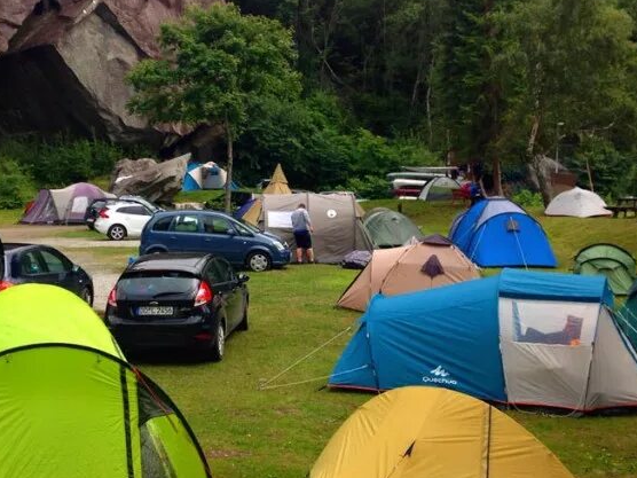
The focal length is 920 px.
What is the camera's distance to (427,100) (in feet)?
209

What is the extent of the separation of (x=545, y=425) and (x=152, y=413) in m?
5.22

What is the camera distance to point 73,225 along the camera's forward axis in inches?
1545

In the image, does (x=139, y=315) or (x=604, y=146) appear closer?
(x=139, y=315)

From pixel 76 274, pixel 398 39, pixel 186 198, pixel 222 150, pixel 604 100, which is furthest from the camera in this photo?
pixel 398 39

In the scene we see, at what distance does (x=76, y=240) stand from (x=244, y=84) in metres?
10.5

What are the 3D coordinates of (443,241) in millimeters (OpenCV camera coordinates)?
(2302, 30, 17381)

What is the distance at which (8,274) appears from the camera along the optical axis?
12.8 m

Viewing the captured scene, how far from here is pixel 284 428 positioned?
32.5 feet

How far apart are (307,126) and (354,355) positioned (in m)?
45.6

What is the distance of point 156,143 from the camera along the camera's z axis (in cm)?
5199

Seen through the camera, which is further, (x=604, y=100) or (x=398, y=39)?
(x=398, y=39)

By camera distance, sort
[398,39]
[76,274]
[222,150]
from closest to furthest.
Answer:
1. [76,274]
2. [222,150]
3. [398,39]

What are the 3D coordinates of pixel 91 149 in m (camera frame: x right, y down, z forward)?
(-12.49, -4.90, 49.58)

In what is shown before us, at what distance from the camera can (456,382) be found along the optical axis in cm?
1105

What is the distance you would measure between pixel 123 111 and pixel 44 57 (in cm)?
523

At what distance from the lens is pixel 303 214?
2615 centimetres

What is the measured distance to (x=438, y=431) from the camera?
747 cm

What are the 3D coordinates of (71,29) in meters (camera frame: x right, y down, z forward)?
(-12.76, -10.85, 46.27)

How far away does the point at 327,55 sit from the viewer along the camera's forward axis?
6859 cm

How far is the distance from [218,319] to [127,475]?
6.53 metres

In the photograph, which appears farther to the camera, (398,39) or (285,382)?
(398,39)

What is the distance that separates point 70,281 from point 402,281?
19.3 ft
